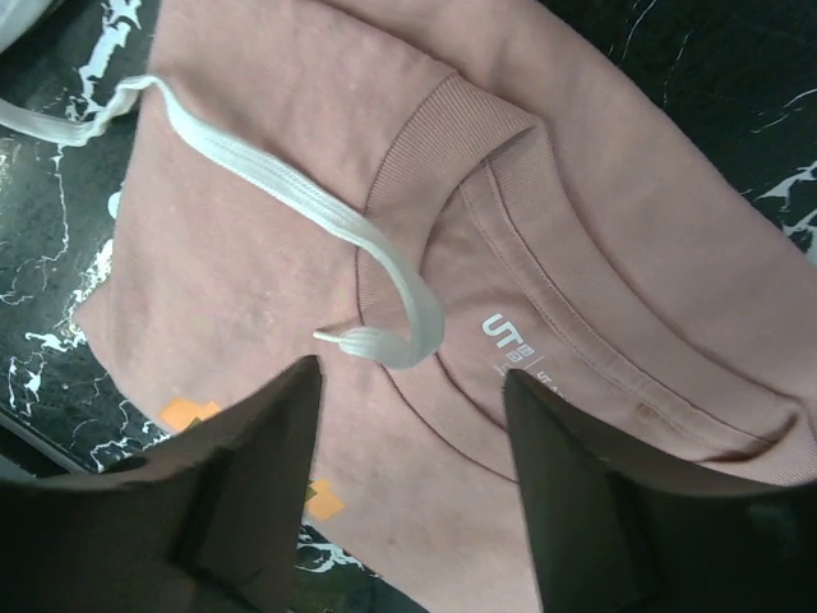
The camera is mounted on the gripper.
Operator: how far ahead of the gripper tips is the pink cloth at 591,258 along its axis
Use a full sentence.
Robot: The approach depth from the fingertips to the pink cloth at 591,258 is about 37 mm.
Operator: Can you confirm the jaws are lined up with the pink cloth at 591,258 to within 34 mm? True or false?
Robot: False.
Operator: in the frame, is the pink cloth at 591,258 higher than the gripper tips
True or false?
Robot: True.
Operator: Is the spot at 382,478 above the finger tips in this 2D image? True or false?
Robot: False.
